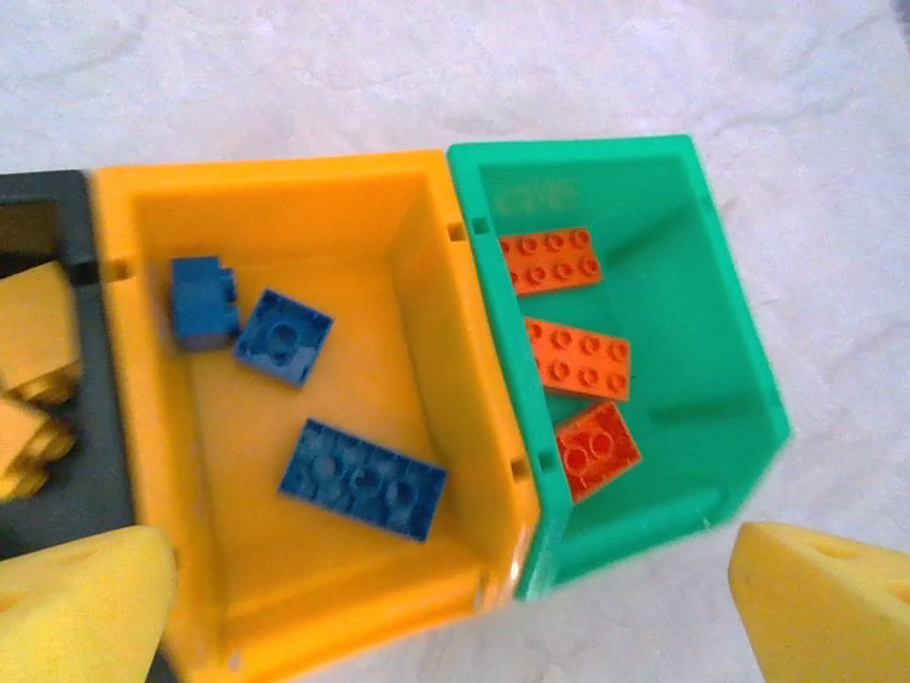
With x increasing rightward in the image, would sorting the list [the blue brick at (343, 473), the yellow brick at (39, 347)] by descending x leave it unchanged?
yes
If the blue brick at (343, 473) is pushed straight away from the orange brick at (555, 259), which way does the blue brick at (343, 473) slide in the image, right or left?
left
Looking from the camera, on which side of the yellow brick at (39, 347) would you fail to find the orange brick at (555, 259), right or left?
left
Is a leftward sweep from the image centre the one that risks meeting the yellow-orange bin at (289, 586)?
yes
